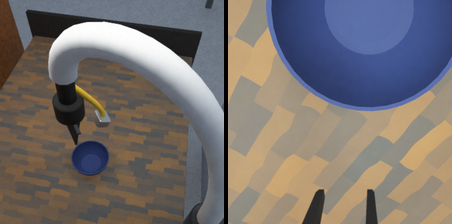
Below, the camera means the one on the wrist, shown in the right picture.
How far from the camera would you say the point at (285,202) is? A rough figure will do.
Around 303 mm
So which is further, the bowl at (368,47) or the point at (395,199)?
The point at (395,199)
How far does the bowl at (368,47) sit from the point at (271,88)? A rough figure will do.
Around 87 mm
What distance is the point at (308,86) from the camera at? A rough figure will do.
Around 186 mm
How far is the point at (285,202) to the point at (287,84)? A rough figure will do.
Around 134 mm
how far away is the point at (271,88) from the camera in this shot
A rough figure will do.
Around 241 mm
